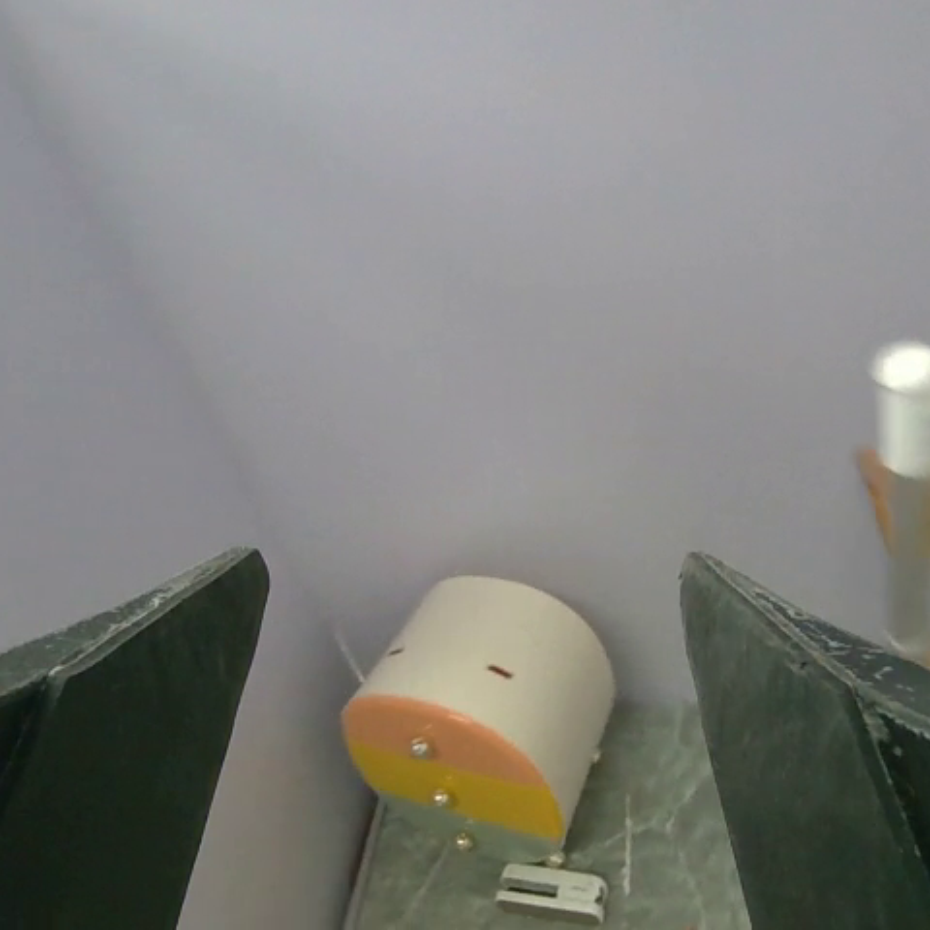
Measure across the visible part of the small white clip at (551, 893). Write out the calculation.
True span ≈ 10.3 cm
Endpoints: (501, 885), (605, 902)
Span in pixels = √((605 - 501)² + (902 - 885)²) = 105 px
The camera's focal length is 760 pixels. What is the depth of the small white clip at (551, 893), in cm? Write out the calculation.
Distance = focal length · true span / span in pixels = 760 · 10.3 / 105 = 74.6 cm
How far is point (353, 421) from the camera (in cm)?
73.2
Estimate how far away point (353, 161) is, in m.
0.59
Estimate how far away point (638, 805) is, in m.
0.81
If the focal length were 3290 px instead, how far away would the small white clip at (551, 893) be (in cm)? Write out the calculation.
Distance = focal length · true span / span in pixels = 3290 · 10.3 / 105 = 322.7 cm
